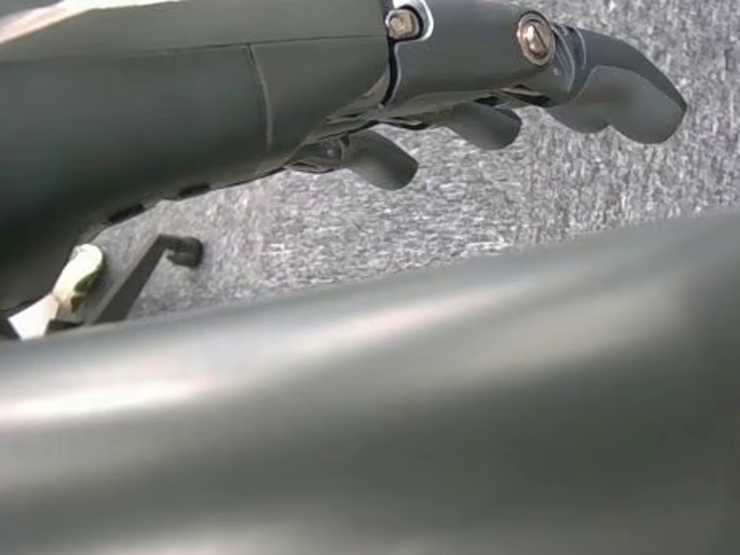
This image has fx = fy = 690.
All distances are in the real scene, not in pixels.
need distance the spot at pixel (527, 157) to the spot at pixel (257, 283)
Approximately 44.3 centimetres.

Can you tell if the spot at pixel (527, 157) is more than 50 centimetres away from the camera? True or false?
true

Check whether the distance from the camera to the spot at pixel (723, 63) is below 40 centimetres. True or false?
false

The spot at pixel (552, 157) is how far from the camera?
About 76.1 centimetres from the camera.

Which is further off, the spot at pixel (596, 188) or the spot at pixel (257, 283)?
That's the spot at pixel (257, 283).

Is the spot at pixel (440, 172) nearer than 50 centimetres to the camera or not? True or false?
false

